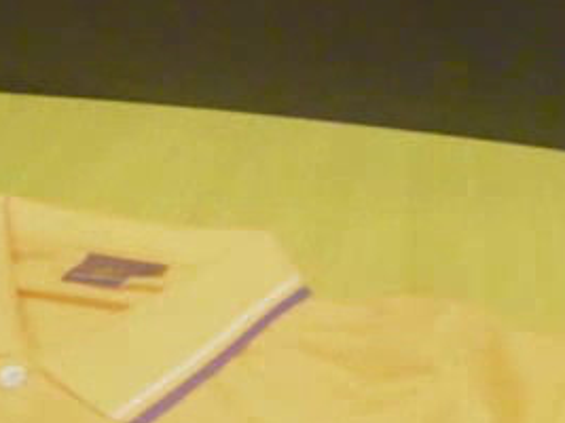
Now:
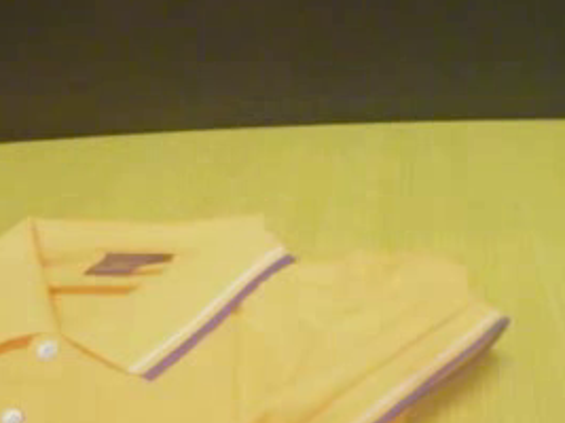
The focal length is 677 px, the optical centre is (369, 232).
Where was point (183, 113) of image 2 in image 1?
[188, 88]
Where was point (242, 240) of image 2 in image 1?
[252, 261]
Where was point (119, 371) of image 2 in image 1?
[97, 414]
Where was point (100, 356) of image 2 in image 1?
[75, 392]
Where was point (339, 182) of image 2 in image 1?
[357, 197]
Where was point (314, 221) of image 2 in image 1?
[329, 241]
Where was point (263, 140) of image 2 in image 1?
[274, 132]
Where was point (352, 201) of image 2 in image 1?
[371, 223]
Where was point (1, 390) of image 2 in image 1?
out of view
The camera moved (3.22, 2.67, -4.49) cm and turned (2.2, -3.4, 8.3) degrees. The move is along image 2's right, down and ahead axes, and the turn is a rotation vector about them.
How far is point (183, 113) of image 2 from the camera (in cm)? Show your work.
Match in image 1: (188, 88)
Lens distortion: too large to triangulate
Depth by eye ≈ 51.4 cm
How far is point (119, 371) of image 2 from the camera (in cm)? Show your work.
Match in image 1: (97, 414)
Lens distortion: too large to triangulate
Depth by eye ≈ 25.9 cm
